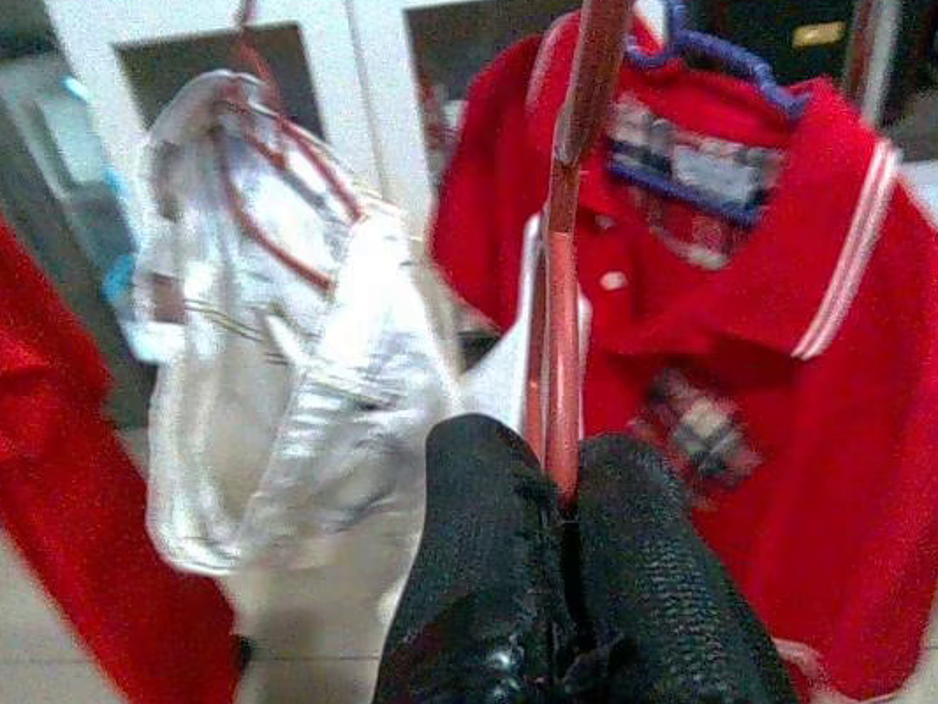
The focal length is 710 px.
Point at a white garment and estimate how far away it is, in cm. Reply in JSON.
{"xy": [301, 395], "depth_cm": 36.3}
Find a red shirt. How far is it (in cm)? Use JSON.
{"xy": [820, 333], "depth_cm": 34.5}
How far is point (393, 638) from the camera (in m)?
0.07
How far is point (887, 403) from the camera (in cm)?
33.2
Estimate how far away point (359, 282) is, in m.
0.35
